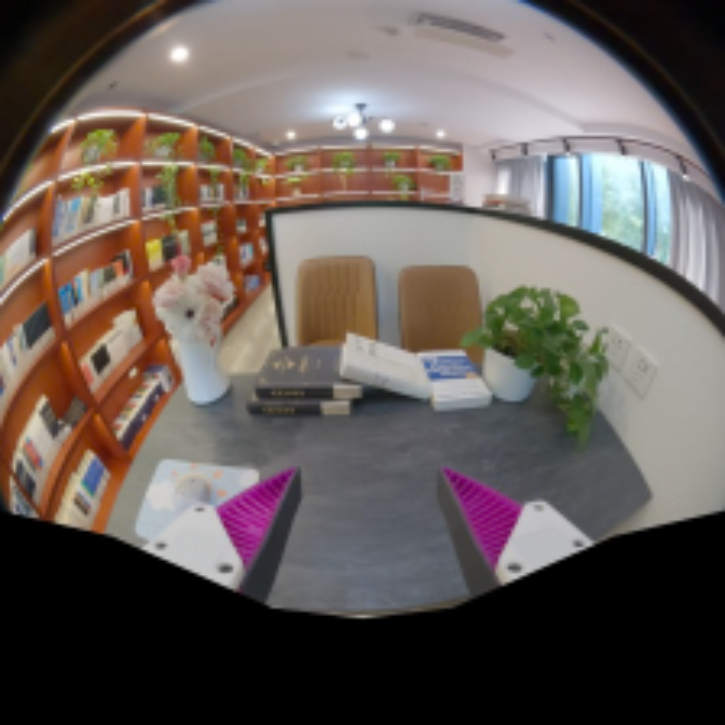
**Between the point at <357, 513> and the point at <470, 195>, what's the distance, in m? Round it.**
4.84 m.

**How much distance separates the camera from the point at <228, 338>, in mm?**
3001 mm.

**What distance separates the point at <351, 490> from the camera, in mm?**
452 mm.

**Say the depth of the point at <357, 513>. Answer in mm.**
413 mm.

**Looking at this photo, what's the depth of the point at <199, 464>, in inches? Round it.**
19 in.

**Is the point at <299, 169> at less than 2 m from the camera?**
No.

